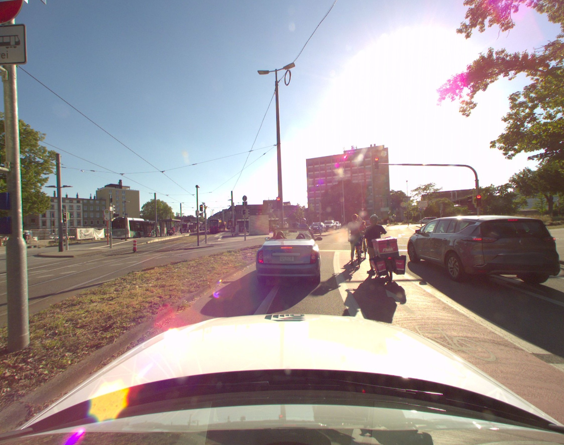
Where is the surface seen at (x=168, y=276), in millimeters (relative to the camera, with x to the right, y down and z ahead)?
(-3163, 1483, 6733)

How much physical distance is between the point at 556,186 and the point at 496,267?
13.7 meters

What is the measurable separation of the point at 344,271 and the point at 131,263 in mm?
9541

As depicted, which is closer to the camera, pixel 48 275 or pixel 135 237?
pixel 48 275

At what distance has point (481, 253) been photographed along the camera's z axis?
5485mm

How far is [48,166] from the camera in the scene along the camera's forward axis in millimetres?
42195

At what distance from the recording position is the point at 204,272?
700 cm

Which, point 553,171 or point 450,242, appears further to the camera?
point 553,171

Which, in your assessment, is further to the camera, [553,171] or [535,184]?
[535,184]

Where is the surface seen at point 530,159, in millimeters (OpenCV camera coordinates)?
(14037, -3500, 13794)

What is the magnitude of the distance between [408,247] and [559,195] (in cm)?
1258

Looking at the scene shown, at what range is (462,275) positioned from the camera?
591 cm

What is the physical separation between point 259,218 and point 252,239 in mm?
9402

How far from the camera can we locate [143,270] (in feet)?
26.2

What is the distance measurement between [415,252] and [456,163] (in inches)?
464

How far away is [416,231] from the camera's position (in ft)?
27.6

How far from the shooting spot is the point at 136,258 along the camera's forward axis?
12.8 meters

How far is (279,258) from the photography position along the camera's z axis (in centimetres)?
601

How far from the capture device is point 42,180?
40100mm

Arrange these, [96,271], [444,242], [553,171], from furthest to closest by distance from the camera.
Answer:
[553,171] > [96,271] > [444,242]

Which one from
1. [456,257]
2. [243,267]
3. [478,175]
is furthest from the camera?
[478,175]

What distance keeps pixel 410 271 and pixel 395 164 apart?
11.7m

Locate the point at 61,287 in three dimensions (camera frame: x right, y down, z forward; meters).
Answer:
(-6.09, 1.77, 6.68)
